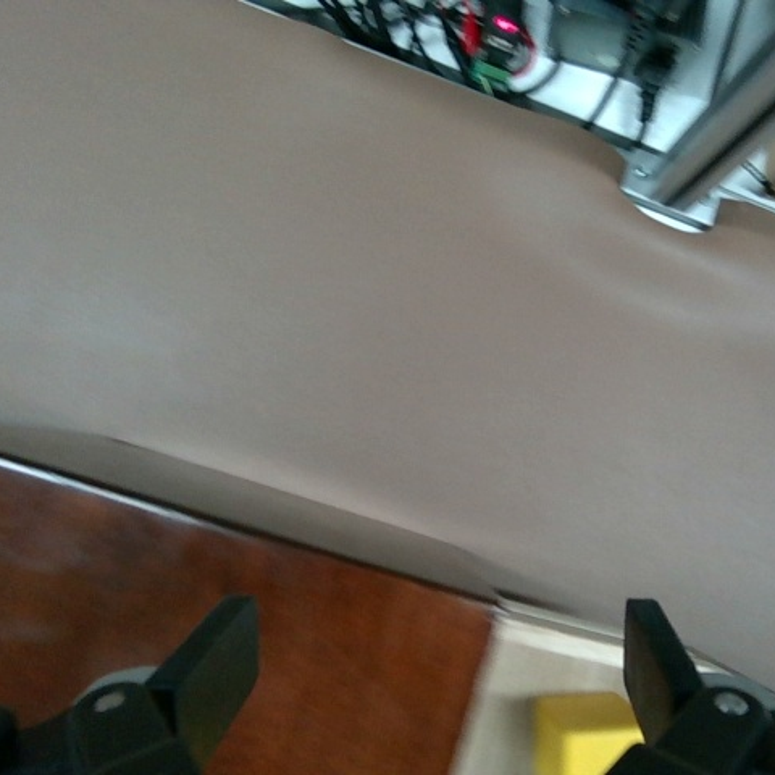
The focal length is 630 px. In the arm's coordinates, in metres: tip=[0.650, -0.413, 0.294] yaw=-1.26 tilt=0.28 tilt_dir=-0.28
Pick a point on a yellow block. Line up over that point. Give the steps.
Yellow block: at (590, 735)
Spot straight below the gripper: (420, 581)
Error right in the image ≈ 0.115 m
Error up in the image ≈ -0.123 m
Image right, in the arm's axes = (cos(yaw), sin(yaw)) = (cos(-1.26), sin(-1.26)) = (0.306, -0.952)
Image up, in the arm's axes = (-sin(yaw), cos(yaw)) = (0.952, 0.306)
Move = error right × image right + error up × image up = 0.115 × (0.306, -0.952) + (-0.123) × (0.952, 0.306) = (-0.082, -0.147) m
Target = tip + move = (0.650, -0.413) + (-0.082, -0.147) = (0.568, -0.560) m
Length of the move = √((-0.082)² + (-0.147)²) = 0.168 m
Lined up to begin with (within 0.02 m)? 0.168 ≥ 0.02, so no
